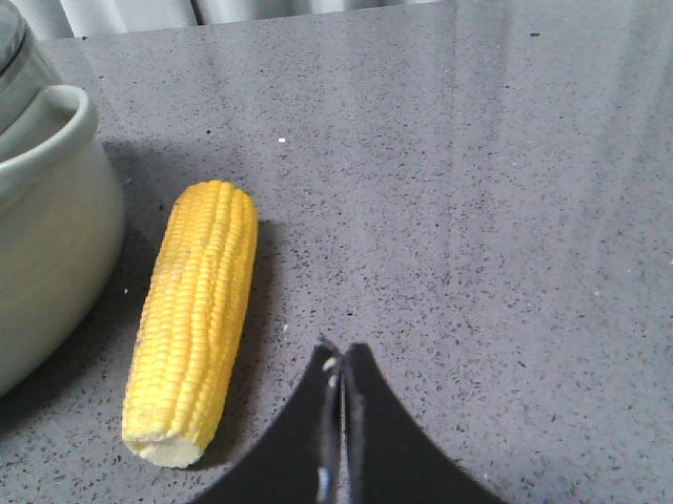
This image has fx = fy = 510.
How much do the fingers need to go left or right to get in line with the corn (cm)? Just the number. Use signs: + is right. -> -6.6
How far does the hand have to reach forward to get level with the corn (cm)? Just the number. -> 11.4
